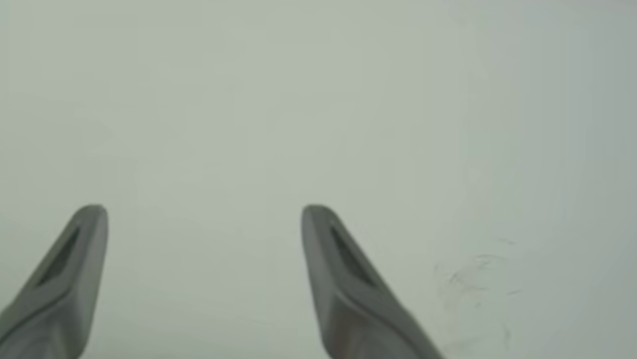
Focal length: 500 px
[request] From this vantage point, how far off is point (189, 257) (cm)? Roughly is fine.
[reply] 59 cm
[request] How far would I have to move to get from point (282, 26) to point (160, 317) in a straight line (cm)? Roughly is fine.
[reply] 38 cm
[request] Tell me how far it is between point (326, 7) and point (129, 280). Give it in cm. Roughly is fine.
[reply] 40 cm
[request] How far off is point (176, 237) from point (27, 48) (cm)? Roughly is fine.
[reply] 28 cm
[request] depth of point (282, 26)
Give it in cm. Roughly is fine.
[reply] 56 cm
